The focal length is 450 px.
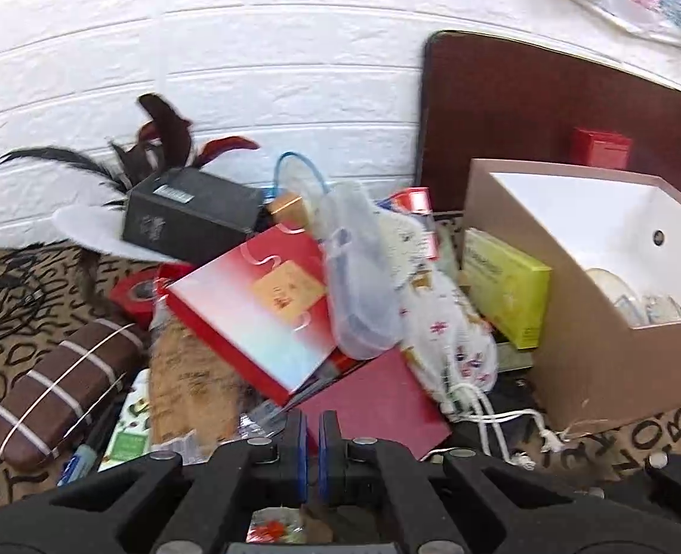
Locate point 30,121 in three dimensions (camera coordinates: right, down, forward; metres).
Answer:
(-0.334, -0.184, 0.385)

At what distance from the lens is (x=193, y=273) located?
23.9 cm

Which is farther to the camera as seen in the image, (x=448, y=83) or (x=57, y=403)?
(x=448, y=83)

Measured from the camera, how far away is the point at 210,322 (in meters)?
0.22

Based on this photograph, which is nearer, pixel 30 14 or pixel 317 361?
pixel 317 361

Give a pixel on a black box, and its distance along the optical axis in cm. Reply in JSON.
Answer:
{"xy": [191, 212], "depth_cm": 28.0}

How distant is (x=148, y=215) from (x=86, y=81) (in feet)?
0.80

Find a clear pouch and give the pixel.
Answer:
(357, 288)

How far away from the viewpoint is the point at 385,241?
297mm

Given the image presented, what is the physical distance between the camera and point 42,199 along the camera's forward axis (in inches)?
17.05

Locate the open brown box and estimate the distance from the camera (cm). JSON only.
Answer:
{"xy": [616, 371], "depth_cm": 24.2}

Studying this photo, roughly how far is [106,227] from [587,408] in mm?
354

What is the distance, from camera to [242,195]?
32.7 cm

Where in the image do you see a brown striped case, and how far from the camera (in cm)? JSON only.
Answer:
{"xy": [65, 389], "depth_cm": 24.0}

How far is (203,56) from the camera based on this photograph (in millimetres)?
421

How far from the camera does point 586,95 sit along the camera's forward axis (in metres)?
0.55

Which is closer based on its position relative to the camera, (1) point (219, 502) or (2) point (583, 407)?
(1) point (219, 502)

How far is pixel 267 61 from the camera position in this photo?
0.45m

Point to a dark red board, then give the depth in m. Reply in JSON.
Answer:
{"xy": [567, 108], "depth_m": 0.552}

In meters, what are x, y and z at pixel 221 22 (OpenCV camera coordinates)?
(-0.119, -0.271, 0.405)

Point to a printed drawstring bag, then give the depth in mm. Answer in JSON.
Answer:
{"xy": [447, 336], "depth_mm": 249}

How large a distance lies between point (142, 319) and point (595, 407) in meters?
0.34
